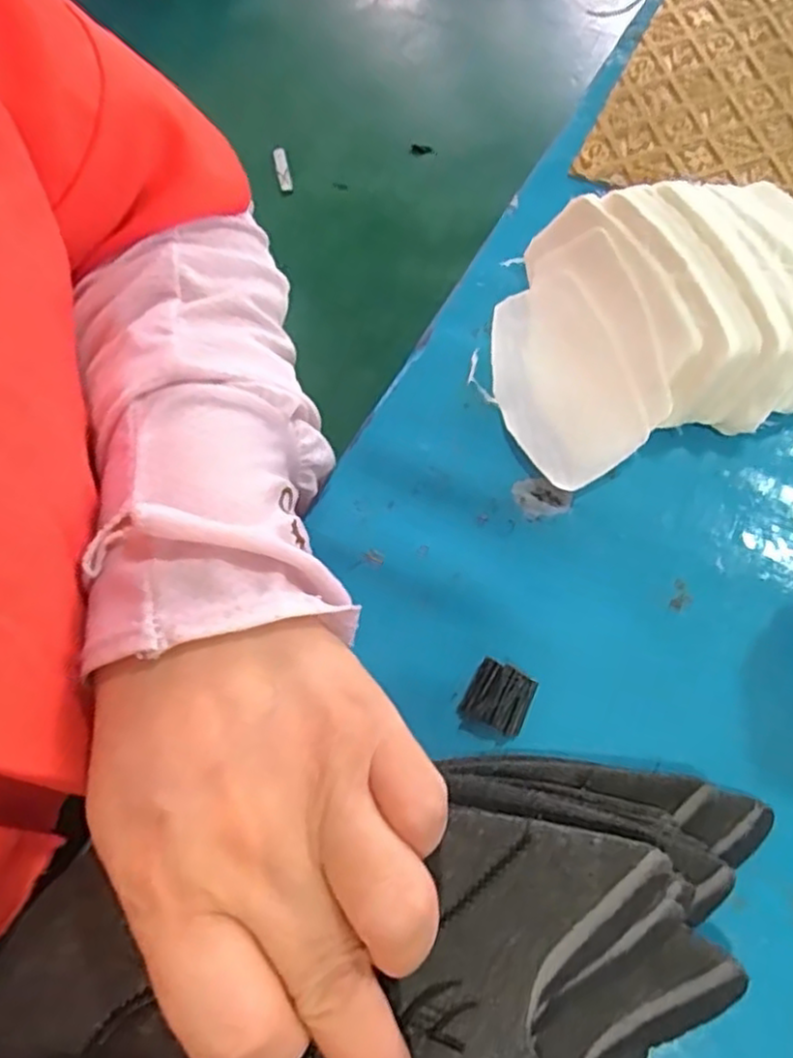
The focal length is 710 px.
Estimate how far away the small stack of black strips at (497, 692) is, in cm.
25.1
